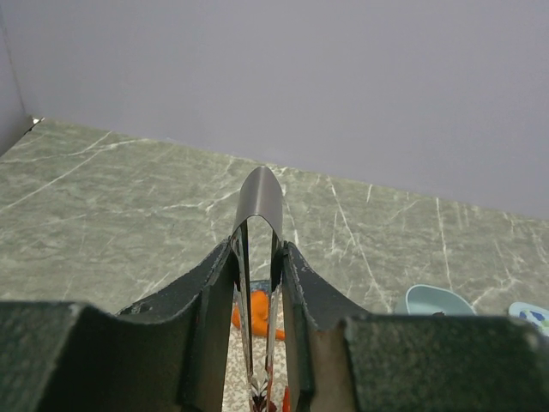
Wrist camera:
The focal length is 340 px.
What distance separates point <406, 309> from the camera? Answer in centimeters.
42.3 cm

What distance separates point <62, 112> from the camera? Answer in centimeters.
59.6 cm

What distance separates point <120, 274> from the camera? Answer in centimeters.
41.1 cm

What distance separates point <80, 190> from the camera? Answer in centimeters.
49.2 cm

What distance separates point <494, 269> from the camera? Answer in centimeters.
57.9 cm

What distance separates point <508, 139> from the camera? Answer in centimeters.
61.2 cm

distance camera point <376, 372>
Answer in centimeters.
3.1 cm

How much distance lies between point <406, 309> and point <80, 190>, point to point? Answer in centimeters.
48.3 cm

